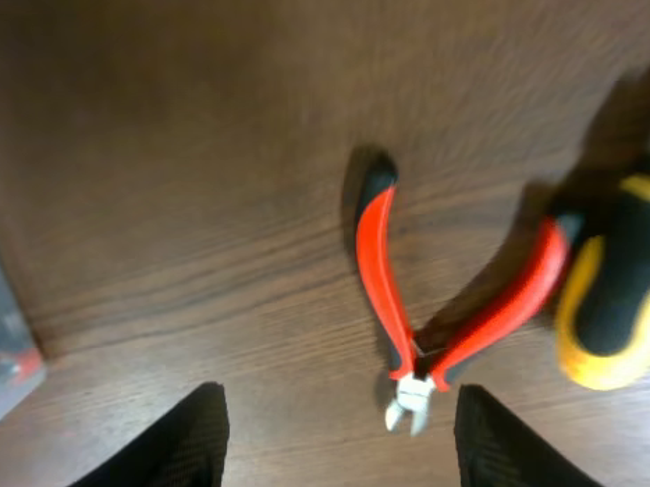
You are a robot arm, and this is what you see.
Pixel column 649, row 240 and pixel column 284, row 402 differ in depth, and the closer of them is pixel column 649, row 240.
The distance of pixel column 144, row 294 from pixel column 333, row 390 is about 91 millimetres.
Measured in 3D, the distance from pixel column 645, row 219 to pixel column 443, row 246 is 61 millimetres.
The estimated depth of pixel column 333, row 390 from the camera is 192 millimetres.
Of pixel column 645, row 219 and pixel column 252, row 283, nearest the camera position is pixel column 645, row 219.
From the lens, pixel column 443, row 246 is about 161 millimetres away.
